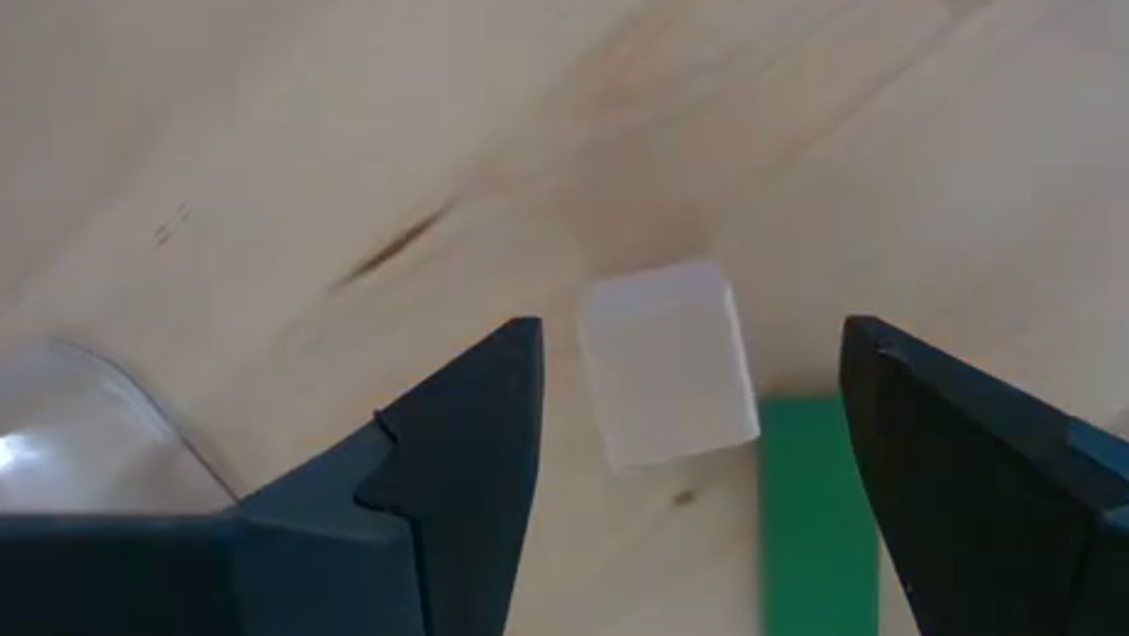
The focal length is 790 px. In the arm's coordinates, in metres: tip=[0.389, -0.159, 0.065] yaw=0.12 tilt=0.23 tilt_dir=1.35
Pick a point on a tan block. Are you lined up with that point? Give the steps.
Tan block: at (668, 358)
Spot straight below the gripper: (628, 259)
Offset right in the picture ≈ 0.007 m
Offset up in the picture ≈ -0.019 m
Picture right, in the arm's axes = (cos(yaw), sin(yaw)) = (cos(0.12), sin(0.12)) = (0.993, 0.120)
Picture up, in the arm's axes = (-sin(yaw), cos(yaw)) = (-0.120, 0.993)
Move = offset right * picture right + offset up * picture up = 0.007 * (0.993, 0.120) + (-0.019) * (-0.120, 0.993) = (0.009, -0.018) m
Target = tip + move = (0.389, -0.159) + (0.009, -0.018) = (0.398, -0.177) m
Distance to move = sqrt(0.009^2 + (-0.018)^2) = 0.02012 m
Lined up (within 0.02 m)? 0.02012 >= 0.02, so no
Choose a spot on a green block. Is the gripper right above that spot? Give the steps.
Green block: at (819, 529)
Spot straight below the gripper: (628, 259)
Offset right in the picture ≈ 0.045 m
Offset up in the picture ≈ -0.066 m
Picture right, in the arm's axes = (cos(yaw), sin(yaw)) = (cos(0.12), sin(0.12)) = (0.993, 0.120)
Picture up, in the arm's axes = (-sin(yaw), cos(yaw)) = (-0.120, 0.993)
Move = offset right * picture right + offset up * picture up = 0.045 * (0.993, 0.120) + (-0.066) * (-0.120, 0.993) = (0.053, -0.060) m
Target = tip + move = (0.389, -0.159) + (0.053, -0.060) = (0.442, -0.219) m
Distance to move = sqrt(0.053^2 + (-0.060)^2) = 0.080 m
Lined up (within 0.02 m)? 0.080 >= 0.02, so no
